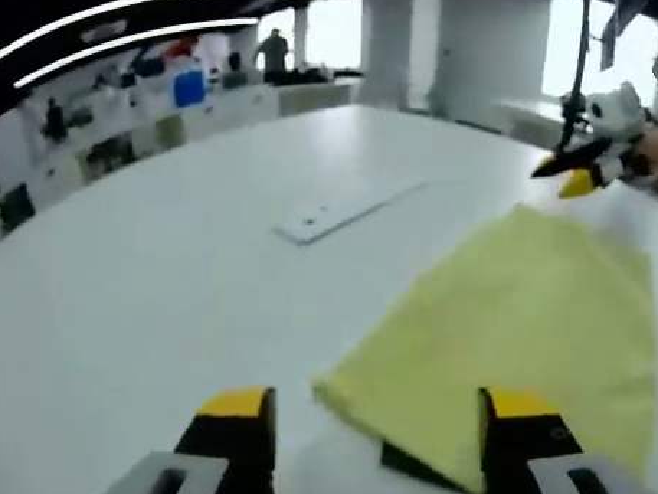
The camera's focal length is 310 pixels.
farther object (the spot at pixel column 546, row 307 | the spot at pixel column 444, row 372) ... the spot at pixel column 546, row 307
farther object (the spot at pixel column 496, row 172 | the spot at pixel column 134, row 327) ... the spot at pixel column 496, row 172
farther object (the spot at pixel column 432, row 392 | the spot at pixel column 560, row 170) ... the spot at pixel column 560, row 170
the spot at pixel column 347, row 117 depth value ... 89.7 cm
